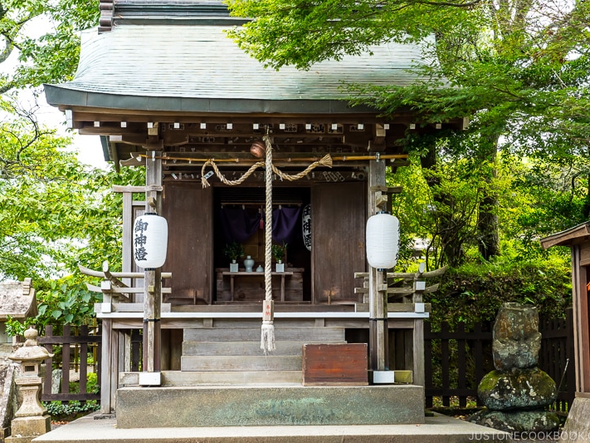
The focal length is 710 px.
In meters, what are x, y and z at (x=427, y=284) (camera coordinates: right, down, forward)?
(2.66, 1.26, 14.28)

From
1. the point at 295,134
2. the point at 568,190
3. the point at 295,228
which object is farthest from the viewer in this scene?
the point at 568,190

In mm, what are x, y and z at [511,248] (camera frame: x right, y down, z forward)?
(4773, 585, 15730)

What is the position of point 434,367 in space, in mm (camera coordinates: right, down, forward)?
(2711, 2841, 13856)

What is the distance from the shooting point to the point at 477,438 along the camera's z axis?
25.2 ft

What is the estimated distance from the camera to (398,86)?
30.4 feet

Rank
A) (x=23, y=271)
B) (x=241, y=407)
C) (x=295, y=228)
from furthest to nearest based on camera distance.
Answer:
(x=23, y=271), (x=295, y=228), (x=241, y=407)

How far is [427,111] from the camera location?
939 cm

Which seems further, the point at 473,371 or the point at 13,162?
the point at 13,162

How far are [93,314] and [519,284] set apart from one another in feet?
25.6

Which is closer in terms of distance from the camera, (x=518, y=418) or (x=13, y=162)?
(x=518, y=418)

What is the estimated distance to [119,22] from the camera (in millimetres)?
12664

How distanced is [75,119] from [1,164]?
9.18 metres

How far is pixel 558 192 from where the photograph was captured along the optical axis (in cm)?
1395

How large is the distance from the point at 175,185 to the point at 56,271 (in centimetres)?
905

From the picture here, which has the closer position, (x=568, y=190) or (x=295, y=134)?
(x=295, y=134)

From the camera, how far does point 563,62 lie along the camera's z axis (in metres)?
11.4

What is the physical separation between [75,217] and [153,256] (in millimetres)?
6277

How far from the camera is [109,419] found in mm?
9495

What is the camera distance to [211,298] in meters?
11.1

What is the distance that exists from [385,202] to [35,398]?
5.11 m

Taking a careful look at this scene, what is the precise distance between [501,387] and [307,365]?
2980 millimetres

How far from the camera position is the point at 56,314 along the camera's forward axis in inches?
484
